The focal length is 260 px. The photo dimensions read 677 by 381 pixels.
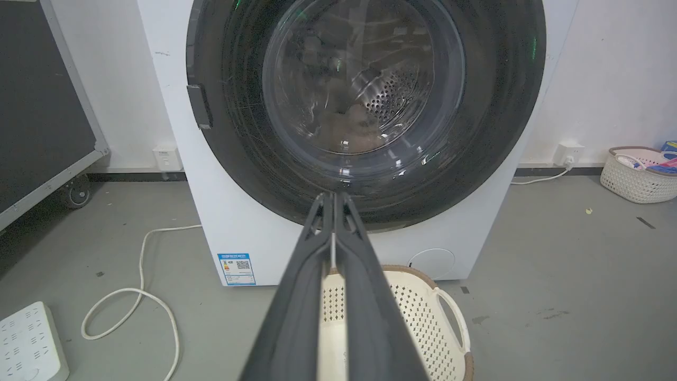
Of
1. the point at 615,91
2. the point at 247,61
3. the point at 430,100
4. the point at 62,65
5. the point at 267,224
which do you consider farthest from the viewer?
the point at 615,91

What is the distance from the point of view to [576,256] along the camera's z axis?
75.0 centimetres

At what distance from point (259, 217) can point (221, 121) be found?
20.8 centimetres

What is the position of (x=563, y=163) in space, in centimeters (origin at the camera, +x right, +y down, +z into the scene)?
(98.9, -8.8, 109.3)

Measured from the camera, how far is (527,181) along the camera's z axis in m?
1.095

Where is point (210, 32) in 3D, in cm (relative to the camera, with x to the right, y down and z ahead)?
(-16.3, -19.6, 32.7)

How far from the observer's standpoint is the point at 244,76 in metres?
0.373

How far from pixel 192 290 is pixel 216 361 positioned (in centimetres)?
20.5

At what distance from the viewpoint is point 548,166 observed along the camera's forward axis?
1.110 meters

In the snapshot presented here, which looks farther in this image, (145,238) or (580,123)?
(580,123)

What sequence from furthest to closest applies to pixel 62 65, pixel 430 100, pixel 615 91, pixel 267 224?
1. pixel 615 91
2. pixel 62 65
3. pixel 267 224
4. pixel 430 100

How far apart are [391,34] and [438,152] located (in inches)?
7.89

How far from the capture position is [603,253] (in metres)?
0.759

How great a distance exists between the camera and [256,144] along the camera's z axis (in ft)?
1.362

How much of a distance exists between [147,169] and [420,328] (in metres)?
1.178

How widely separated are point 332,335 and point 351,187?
0.335 m

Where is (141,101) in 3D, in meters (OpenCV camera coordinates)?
(-0.723, -0.306, 0.931)

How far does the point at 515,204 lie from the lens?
3.183 ft

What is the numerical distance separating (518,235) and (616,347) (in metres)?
0.367

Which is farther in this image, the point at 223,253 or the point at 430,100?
the point at 223,253

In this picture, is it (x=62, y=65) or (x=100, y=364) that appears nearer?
(x=100, y=364)

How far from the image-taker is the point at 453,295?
652mm

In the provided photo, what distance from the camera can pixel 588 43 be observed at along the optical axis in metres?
0.862
